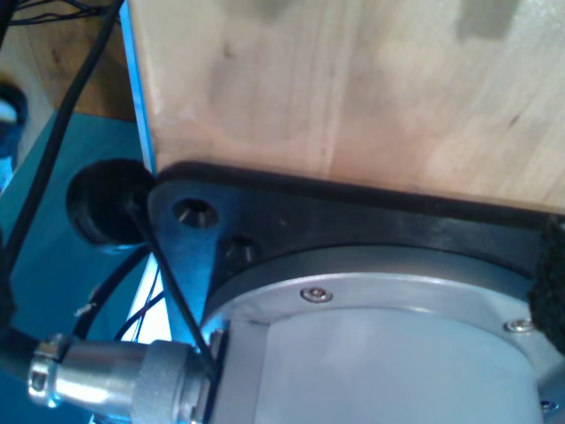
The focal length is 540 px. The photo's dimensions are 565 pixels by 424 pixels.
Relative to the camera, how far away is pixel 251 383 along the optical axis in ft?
0.46

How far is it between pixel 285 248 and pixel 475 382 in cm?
5.6

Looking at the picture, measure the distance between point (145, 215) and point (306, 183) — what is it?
0.142ft

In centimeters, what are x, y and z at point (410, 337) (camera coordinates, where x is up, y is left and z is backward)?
(-3.0, -3.2, -13.3)

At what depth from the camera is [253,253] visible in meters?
0.14

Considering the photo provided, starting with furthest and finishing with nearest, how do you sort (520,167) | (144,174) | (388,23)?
(144,174) → (520,167) → (388,23)

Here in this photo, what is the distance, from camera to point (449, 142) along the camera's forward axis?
113mm

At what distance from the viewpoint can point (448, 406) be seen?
0.403 feet

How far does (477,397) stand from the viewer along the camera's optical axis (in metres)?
0.13

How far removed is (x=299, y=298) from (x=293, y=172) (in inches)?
1.46

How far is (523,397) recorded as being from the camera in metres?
0.14

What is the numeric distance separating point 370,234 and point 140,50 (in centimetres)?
6.6

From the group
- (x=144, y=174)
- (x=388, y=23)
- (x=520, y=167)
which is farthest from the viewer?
(x=144, y=174)

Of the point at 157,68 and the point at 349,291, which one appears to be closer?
the point at 157,68

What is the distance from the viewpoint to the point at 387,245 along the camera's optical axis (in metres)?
0.13

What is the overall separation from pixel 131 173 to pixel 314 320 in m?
0.06

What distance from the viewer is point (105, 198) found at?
0.13 meters

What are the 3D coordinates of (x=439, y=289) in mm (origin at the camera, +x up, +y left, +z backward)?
(-18, -39, -133)

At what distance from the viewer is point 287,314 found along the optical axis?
14.7 cm

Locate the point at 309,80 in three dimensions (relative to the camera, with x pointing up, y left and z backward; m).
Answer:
(0.027, -0.006, -0.106)

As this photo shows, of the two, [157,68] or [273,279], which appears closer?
[157,68]

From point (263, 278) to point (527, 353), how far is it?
0.254ft

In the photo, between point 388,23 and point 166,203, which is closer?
point 388,23
